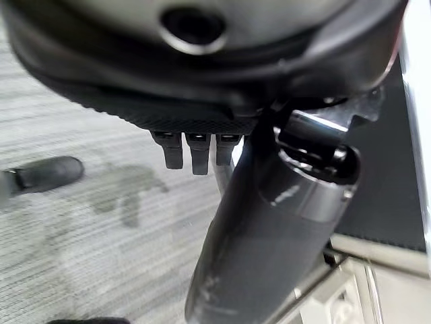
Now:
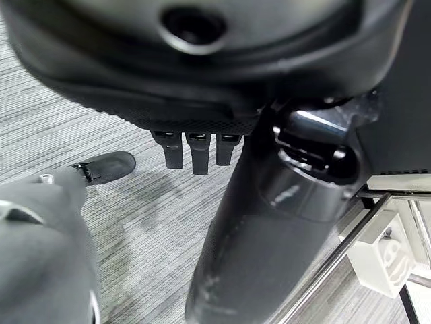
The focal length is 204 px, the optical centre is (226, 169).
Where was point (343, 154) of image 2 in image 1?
on the gripper
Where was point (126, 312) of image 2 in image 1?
out of view
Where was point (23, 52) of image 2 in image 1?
on the gripper
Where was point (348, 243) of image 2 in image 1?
[298, 305]
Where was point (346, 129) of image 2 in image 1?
on the gripper
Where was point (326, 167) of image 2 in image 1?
on the gripper
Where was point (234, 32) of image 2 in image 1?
on the gripper
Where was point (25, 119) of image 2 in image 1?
out of view
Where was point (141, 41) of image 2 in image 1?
on the gripper
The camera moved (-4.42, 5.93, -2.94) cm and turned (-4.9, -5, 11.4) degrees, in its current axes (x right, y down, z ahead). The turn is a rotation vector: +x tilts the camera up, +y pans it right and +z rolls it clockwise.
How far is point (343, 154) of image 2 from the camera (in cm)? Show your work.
In image 1: it moves with the camera, so can't triangulate
Estimated depth ≈ 5.7 cm
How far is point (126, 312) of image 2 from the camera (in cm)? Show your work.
In image 1: out of view, so can't triangulate
Estimated depth ≈ 57.6 cm
